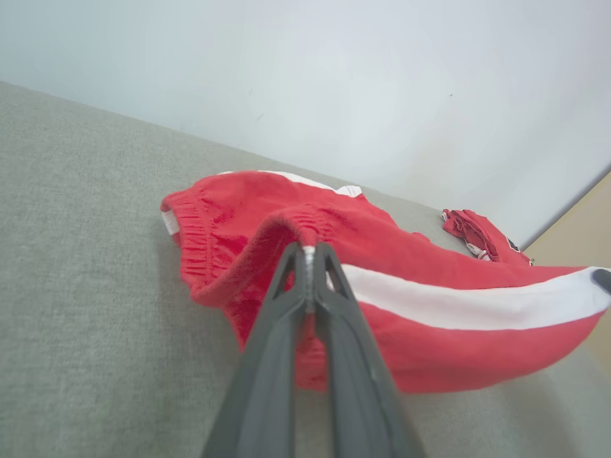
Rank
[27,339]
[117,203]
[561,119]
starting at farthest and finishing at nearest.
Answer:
[561,119] > [117,203] > [27,339]

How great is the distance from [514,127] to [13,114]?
100.4 centimetres

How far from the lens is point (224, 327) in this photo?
18.4 centimetres

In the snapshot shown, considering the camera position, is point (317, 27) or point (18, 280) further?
point (317, 27)

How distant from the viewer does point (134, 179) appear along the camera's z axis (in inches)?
9.58

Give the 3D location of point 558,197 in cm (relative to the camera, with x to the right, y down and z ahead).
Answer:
(92.8, -11.6, 113.8)

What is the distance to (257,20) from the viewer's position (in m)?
0.484

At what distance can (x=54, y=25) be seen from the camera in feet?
1.296

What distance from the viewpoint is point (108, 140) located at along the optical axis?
27.1 cm

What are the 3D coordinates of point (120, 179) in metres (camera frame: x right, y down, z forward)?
(-0.143, -0.039, 0.236)

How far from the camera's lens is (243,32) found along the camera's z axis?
0.487 meters

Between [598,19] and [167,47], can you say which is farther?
[598,19]

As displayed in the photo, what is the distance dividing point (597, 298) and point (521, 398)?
122 millimetres

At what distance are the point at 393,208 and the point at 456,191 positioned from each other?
50.5 cm

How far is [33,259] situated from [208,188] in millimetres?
106

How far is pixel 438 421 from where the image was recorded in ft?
0.713

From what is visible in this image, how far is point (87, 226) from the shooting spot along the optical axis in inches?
7.40
